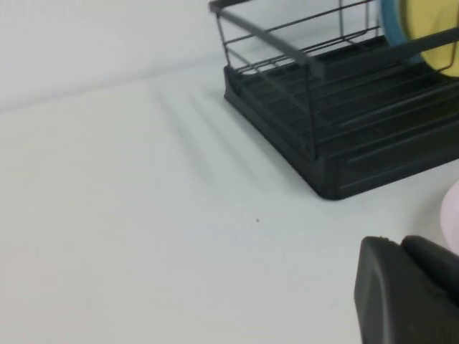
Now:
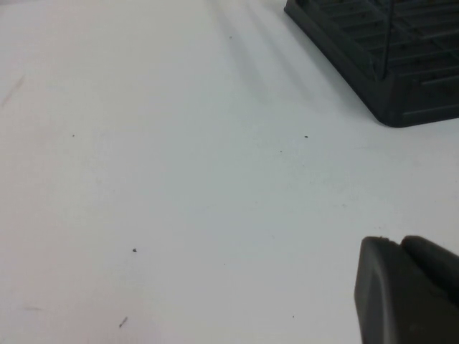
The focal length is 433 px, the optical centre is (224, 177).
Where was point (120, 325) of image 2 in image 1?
out of view
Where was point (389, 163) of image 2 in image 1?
[333, 236]
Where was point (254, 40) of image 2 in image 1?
[200, 130]
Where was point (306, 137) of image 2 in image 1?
[257, 220]
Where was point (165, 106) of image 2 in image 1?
[124, 206]
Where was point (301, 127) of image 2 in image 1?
[252, 211]
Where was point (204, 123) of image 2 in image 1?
[162, 219]
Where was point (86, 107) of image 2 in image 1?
[47, 217]
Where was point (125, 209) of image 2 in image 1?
[93, 321]
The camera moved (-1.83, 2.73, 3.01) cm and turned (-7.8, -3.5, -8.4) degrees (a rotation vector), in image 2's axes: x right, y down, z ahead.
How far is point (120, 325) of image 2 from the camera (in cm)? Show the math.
Same point in image 1: out of view, so can't triangulate
Depth ≈ 26.6 cm
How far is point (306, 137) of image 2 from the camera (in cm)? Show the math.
Same point in image 1: (257, 220)
Lens distortion: small
Corrected for the turn = (257, 220) rotated by (7.8, 3.5, 8.4) degrees = (281, 167)
Disparity in y = 167 − 137 = 30 px
Pixels from centre = 167 − 177 = -10 px
Depth = (focal length × move down − pixels from centre × move ahead) ÷ disparity = (433 × 2.73 − (-10) × 3.01) ÷ 30 = (1182.09 − (-30.1)) ÷ 30 = 1212.19 ÷ 30 = 40.4 cm
